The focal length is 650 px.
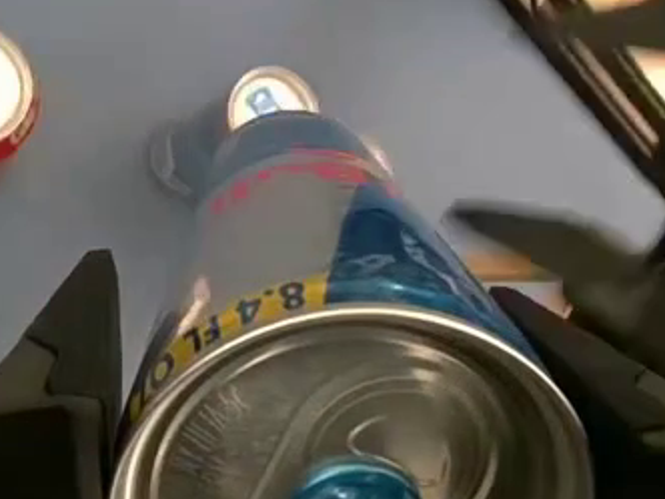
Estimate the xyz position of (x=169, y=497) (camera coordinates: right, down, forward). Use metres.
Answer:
(-0.019, 0.029, 0.077)

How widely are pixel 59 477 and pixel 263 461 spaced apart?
3.3 cm

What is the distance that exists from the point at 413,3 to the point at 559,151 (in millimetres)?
208

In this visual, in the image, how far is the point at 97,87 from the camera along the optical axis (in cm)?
39.5

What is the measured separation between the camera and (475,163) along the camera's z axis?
0.572 metres

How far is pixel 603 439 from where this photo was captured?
2.81 inches

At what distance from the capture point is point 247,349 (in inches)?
2.74

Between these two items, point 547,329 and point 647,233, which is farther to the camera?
point 647,233

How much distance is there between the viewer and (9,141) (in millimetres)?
266

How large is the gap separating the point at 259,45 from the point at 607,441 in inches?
17.02

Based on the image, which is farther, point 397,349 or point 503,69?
point 503,69

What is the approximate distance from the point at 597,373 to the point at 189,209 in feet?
1.230

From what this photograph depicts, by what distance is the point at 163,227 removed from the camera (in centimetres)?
41.7

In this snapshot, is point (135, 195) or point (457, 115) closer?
point (135, 195)

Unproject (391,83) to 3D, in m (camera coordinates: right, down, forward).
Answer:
(0.047, -0.136, 0.525)

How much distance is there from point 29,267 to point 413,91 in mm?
330

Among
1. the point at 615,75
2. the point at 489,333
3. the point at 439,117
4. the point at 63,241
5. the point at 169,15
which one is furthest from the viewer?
the point at 615,75

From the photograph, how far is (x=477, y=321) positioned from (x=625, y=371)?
19mm

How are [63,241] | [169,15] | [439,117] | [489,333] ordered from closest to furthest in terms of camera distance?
[489,333]
[63,241]
[169,15]
[439,117]

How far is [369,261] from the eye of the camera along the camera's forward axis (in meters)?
0.080

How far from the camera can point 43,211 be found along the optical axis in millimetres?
376

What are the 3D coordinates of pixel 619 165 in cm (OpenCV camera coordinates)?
(29.2, -8.7, 67.8)

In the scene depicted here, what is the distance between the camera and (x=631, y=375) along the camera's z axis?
7.7cm
